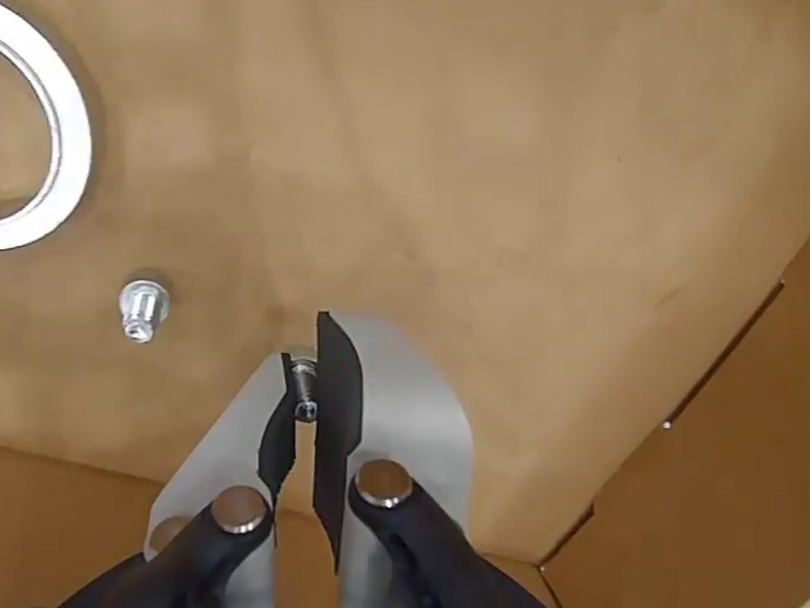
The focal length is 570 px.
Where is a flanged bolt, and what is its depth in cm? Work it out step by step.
Pixel: (139, 307)
Opposite edges: (144, 278), (144, 342)
Size in pixels = 342 - 278 = 64 px
Actual size ≈ 1.6 cm
Distance = focal length × actual size / size in pixels = 570 × 1.6 / 64 = 14.2 cm
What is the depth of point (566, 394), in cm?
17.9
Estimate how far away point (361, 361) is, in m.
0.104
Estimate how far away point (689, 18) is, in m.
0.130
